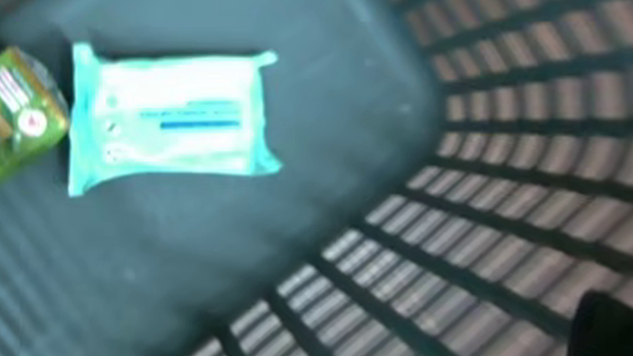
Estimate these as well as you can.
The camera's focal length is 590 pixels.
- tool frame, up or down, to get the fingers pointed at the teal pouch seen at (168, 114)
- Down.
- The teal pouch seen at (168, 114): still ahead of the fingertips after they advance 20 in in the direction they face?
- No.
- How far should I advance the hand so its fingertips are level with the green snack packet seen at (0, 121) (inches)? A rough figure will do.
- 8 in.
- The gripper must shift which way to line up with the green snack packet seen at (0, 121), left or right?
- Left.
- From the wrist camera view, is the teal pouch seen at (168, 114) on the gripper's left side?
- Yes.
